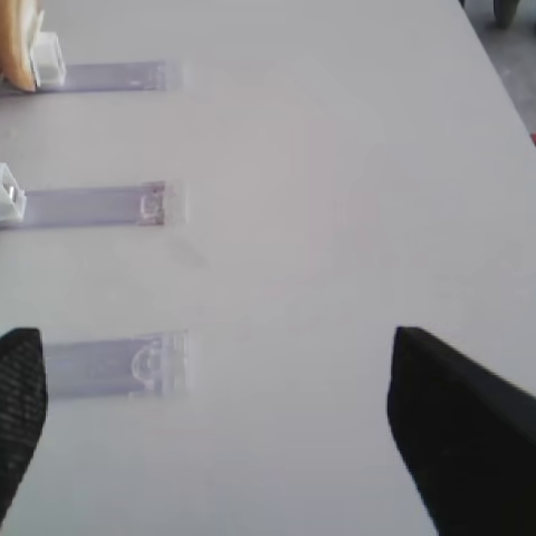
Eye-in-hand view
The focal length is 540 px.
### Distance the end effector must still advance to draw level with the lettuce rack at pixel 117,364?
About 17.7cm

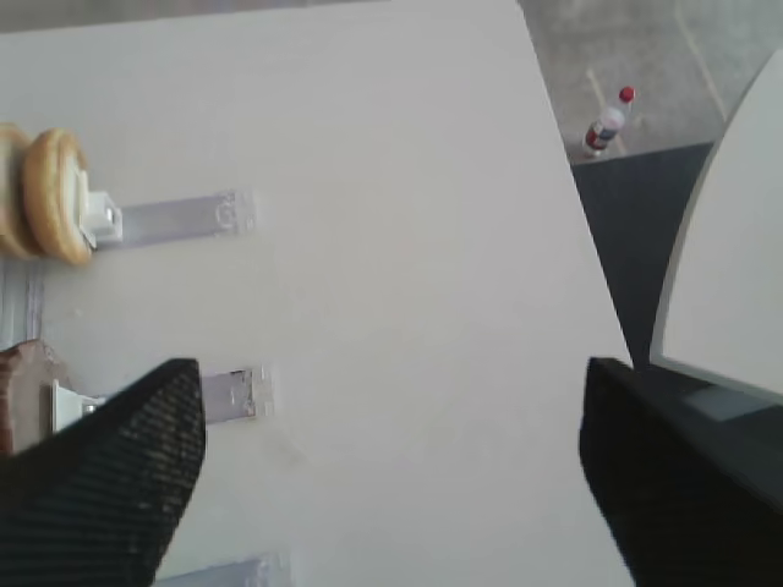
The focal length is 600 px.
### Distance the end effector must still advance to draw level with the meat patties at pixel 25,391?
About 20.2cm

